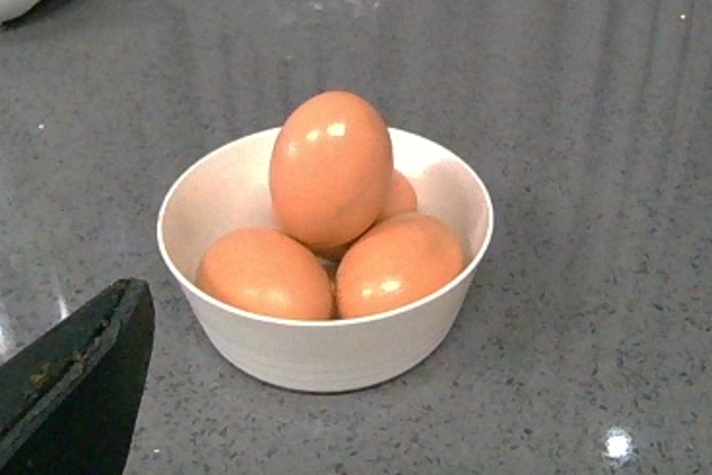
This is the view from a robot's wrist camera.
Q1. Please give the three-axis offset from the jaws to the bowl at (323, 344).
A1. Left: 29 millimetres, down: 104 millimetres and forward: 97 millimetres

